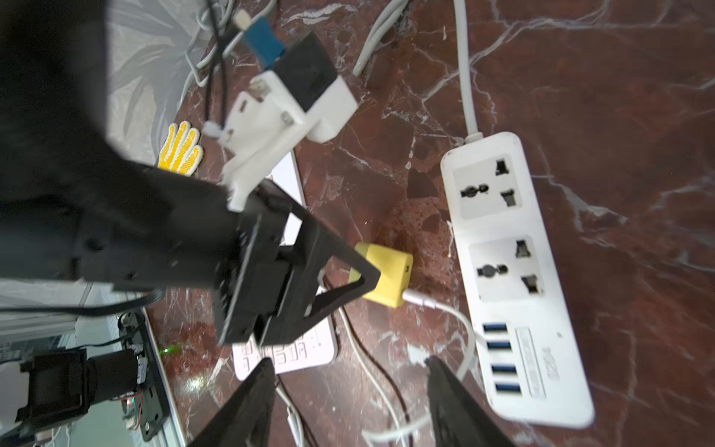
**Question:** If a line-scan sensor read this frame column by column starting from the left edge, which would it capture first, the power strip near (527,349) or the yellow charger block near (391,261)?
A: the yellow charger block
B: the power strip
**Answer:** A

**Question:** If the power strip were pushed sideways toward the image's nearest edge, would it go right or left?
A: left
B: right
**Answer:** B

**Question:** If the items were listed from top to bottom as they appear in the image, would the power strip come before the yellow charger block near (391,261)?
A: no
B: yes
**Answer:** A

